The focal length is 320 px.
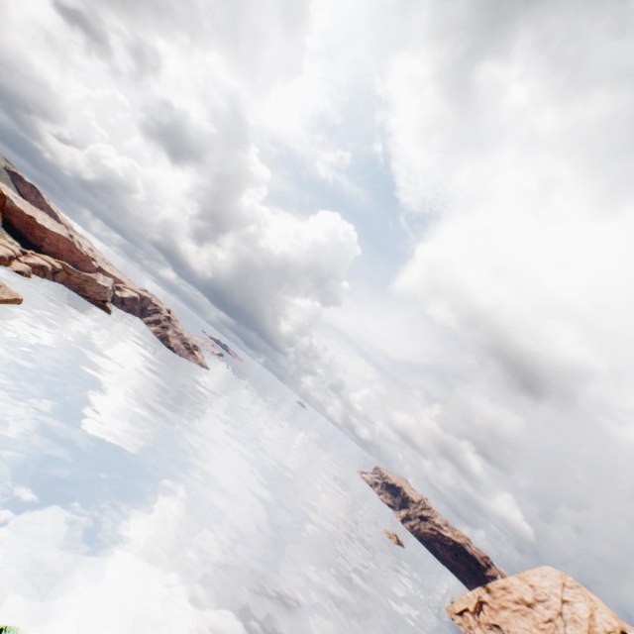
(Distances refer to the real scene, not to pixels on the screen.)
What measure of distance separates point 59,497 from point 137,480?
11530 mm

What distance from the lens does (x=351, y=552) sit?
74.2m

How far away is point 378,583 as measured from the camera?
6925 cm

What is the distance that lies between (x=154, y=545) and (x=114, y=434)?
20054mm

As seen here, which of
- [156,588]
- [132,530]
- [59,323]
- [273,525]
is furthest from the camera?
[59,323]

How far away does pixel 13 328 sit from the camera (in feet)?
181

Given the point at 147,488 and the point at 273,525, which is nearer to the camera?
the point at 147,488

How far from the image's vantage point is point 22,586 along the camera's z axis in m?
23.0

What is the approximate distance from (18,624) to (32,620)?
2.79 feet

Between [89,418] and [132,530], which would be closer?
[132,530]

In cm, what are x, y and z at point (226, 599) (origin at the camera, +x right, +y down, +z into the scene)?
(-1010, 3151, 3531)

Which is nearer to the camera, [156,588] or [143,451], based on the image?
[156,588]

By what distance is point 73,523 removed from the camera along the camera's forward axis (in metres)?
30.4

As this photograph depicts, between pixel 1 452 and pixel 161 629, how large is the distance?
23058 millimetres

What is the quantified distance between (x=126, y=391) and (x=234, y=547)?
125ft

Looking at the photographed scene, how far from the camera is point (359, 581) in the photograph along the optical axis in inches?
2505

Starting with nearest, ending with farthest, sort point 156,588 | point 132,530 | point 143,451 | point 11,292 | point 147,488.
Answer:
point 156,588
point 132,530
point 147,488
point 143,451
point 11,292

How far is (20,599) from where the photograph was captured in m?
22.3

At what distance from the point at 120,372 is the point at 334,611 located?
61.6 meters

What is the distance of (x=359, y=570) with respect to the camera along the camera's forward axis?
2692 inches

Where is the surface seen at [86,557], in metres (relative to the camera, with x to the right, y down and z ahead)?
(-20.63, 21.51, 28.39)

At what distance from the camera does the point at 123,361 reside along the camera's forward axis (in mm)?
79625

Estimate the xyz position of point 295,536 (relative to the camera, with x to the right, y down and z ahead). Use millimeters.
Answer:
(-4113, 42375, 61219)
